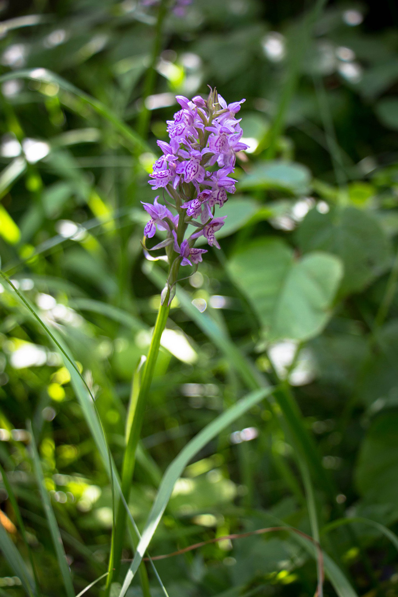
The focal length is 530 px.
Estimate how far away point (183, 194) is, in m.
0.161
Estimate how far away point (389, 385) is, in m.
0.302
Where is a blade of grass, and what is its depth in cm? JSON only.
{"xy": [254, 380], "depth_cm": 24.8}
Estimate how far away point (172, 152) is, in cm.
15.8
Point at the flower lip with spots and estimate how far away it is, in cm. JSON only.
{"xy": [187, 252], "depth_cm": 16.1}
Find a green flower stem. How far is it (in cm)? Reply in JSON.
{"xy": [135, 436], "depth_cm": 17.6}
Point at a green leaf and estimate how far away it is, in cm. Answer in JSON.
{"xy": [286, 287], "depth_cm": 28.5}
